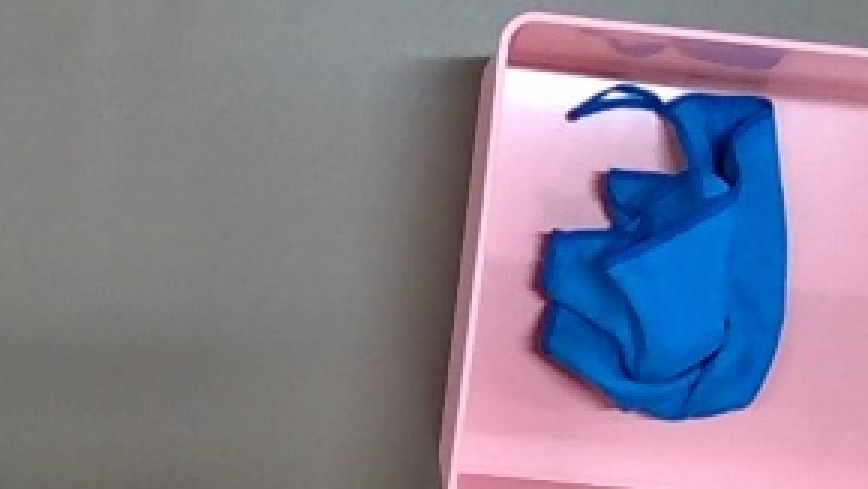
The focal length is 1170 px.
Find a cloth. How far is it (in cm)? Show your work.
Position in the image: (668, 301)
Opposite edges: (651, 411), (681, 97)
Apparent span = √((681 − 651)² + (411 − 97)²) = 315 px
Physical span ≈ 16.0 cm
Distance from the camera = focal length × physical span ÷ apparent span = 1170 × 16.0 ÷ 315 = 59.4 cm
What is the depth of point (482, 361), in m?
0.619
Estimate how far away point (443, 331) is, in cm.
61.7
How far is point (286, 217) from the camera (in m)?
0.607
